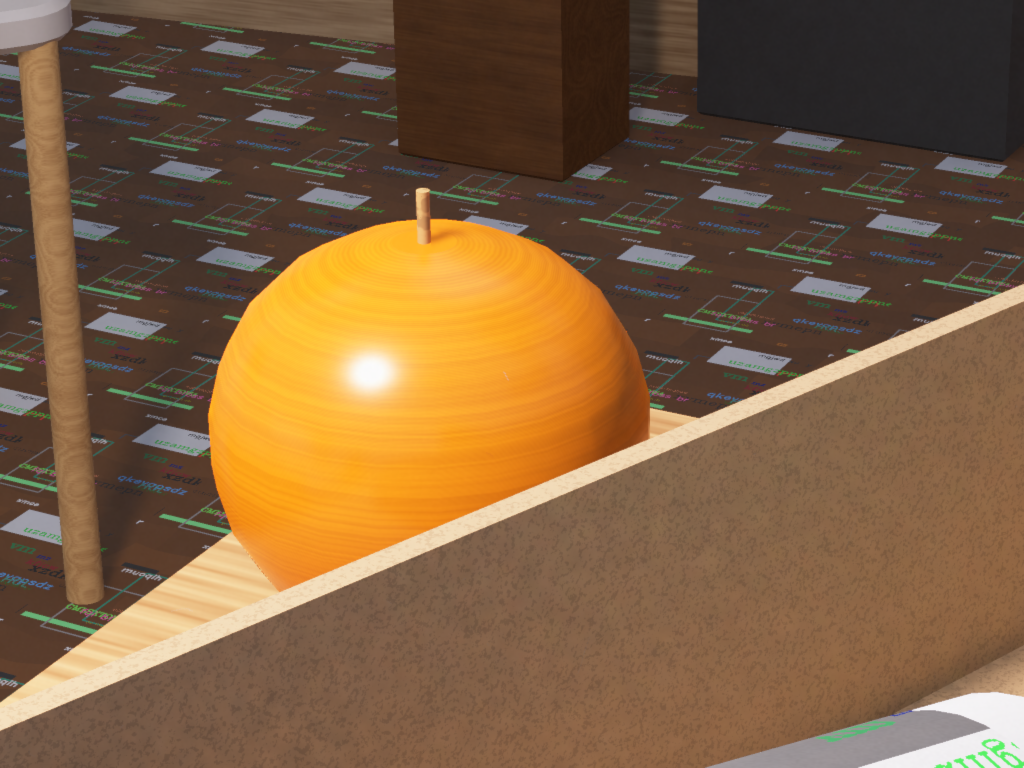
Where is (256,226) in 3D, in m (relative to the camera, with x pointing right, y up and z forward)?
(-0.248, 0.153, 2.942)

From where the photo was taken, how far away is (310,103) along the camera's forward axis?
3270 millimetres

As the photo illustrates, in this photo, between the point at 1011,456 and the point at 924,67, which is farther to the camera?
the point at 924,67

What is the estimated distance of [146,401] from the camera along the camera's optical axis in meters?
2.575

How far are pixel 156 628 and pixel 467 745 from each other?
0.432ft

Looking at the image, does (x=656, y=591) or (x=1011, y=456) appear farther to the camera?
(x=1011, y=456)

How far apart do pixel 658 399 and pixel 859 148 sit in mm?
649

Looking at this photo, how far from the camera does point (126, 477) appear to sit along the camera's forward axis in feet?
8.013

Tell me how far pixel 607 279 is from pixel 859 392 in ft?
7.511

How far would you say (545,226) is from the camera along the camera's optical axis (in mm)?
2927

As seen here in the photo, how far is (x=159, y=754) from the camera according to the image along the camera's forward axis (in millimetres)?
432

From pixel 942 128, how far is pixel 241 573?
2533 mm

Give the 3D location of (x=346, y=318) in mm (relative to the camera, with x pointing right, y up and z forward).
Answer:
(-30, 12, 547)

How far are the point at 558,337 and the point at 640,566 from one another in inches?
2.84

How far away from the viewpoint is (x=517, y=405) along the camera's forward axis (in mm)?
542

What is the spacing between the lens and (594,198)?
299.3 centimetres

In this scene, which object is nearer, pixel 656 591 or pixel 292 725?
pixel 292 725

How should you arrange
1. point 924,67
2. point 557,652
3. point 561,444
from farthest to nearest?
point 924,67 > point 561,444 > point 557,652

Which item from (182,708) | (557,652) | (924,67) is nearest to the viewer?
(182,708)

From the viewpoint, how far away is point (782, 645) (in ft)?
1.712

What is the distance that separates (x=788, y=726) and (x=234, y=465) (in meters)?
0.112

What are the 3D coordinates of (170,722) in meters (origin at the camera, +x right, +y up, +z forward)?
(-0.049, -0.048, 0.431)

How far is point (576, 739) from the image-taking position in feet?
1.616
